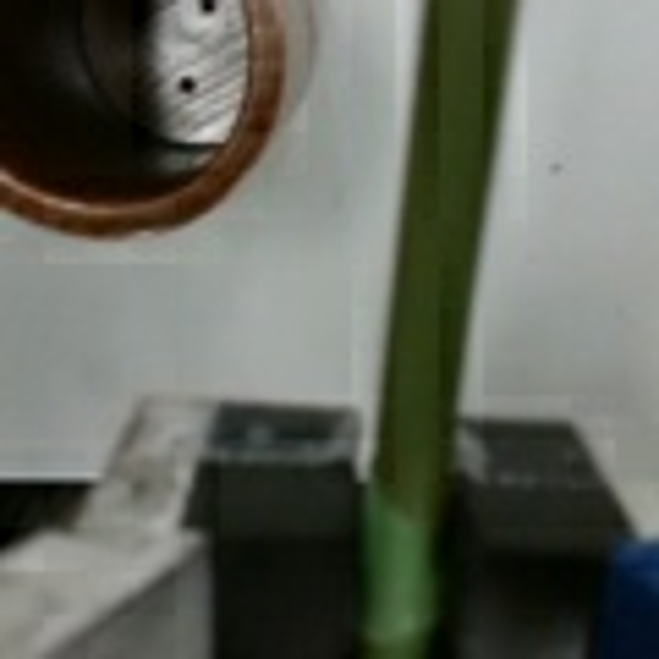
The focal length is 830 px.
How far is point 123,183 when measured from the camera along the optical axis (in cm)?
22.0

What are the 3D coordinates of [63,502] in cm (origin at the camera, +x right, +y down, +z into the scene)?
(-32.8, 16.5, 93.9)

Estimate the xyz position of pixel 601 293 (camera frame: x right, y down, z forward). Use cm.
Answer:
(10.4, -2.6, 35.5)

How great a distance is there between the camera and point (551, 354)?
365 mm

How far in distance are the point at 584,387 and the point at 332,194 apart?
0.140m

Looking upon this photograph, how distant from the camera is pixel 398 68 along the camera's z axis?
0.326 metres

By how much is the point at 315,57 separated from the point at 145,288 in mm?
119

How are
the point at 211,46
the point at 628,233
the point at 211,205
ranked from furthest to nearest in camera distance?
the point at 628,233, the point at 211,46, the point at 211,205

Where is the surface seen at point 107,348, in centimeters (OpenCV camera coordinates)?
(-10.9, -0.3, 36.7)

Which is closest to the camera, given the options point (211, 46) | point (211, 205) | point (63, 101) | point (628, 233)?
point (211, 205)

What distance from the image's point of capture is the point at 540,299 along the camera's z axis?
1.170 feet

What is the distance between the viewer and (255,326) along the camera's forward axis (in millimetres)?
363

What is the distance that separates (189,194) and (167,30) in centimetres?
14.2

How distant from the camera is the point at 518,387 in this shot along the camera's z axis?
14.61 inches

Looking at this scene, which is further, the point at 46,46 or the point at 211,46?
the point at 211,46

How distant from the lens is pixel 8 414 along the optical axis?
37.8 centimetres

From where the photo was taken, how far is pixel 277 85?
0.184 meters

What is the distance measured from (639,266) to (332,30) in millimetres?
158

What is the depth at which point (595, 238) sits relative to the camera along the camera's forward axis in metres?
0.347

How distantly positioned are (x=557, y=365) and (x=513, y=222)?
0.221 feet

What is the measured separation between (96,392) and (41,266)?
0.197 ft

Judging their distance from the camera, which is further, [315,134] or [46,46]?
[315,134]
